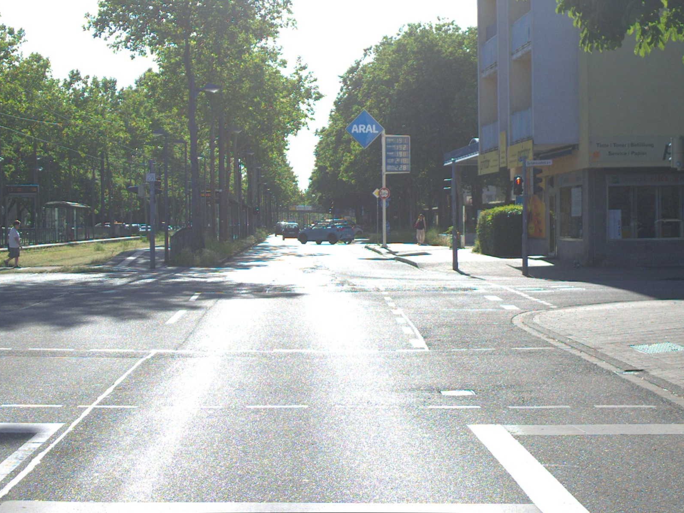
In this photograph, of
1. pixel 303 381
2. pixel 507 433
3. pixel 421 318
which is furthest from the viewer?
pixel 421 318

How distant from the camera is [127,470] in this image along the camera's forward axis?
894 cm

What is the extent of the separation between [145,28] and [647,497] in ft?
152

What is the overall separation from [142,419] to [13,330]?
8838 millimetres

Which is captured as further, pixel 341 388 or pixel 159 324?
pixel 159 324

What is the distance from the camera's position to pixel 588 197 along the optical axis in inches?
1865

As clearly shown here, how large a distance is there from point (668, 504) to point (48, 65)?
72443 mm

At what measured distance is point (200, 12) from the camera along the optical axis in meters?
52.3

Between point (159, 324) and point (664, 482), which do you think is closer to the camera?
point (664, 482)

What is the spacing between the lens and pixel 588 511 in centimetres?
791

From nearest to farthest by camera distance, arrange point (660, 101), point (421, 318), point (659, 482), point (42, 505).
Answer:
1. point (42, 505)
2. point (659, 482)
3. point (421, 318)
4. point (660, 101)

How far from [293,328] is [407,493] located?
12.4 m

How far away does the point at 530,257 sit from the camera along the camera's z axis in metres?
53.2

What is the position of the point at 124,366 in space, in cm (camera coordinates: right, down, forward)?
(-228, 114, 1532)

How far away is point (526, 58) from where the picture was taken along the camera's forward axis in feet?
163

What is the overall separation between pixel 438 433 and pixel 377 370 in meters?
4.45

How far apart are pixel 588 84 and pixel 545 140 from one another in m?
2.21

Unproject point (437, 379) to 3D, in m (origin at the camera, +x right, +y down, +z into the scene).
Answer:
(0.92, 1.17, 14.13)

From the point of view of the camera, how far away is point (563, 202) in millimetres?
51320

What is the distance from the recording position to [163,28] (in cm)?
5163

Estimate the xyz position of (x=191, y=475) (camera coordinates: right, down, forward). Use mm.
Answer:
(-910, 1317, 8863)

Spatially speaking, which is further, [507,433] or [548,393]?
[548,393]

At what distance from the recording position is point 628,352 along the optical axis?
16.5 metres
